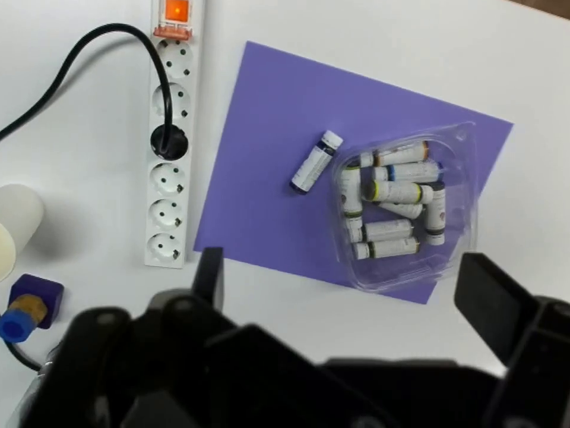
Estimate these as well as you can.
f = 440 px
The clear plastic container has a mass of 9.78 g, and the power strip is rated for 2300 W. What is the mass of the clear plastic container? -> 9.78 g
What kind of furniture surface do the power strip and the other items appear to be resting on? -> Table
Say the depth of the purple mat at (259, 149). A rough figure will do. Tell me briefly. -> Approximately 514mm.
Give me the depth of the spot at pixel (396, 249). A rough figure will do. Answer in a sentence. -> I'd estimate 539mm.
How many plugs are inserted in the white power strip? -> Just one
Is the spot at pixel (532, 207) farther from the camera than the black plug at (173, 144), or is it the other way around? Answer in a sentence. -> The spot at pixel (532, 207) is deeper.
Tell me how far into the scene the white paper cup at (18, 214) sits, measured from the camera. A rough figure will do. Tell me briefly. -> Estimated at 440mm.
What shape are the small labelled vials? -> They are cylindrical, like short tubes.
